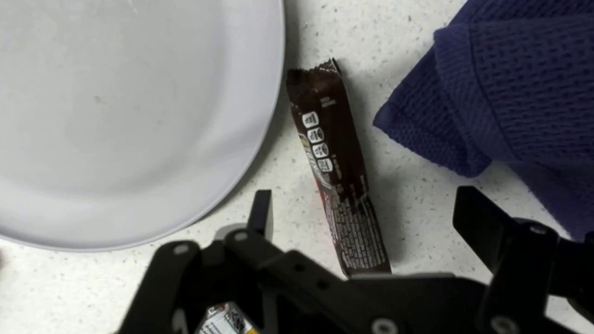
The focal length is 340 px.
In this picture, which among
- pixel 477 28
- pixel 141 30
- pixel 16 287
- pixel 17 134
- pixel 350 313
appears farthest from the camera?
pixel 16 287

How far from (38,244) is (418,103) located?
0.25 m

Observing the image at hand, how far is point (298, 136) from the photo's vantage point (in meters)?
0.20

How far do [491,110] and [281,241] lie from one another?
14.7cm

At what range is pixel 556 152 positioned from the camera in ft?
0.52

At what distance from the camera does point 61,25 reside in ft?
0.60

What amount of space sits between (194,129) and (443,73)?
139 millimetres

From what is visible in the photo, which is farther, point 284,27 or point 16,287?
point 16,287

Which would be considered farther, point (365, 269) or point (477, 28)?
point (365, 269)

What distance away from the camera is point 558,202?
8.20 inches

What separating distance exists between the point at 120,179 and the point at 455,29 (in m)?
0.21

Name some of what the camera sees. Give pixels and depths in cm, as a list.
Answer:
- brown-wrapped bar (340, 176): 18.0 cm

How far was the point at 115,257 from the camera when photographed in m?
0.24

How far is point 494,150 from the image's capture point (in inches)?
6.77

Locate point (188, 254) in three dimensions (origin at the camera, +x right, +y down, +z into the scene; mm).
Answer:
(-34, 28, 103)

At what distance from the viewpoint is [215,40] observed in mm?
184

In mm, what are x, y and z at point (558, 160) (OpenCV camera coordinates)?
(125, -1, 164)

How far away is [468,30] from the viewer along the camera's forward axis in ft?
0.51
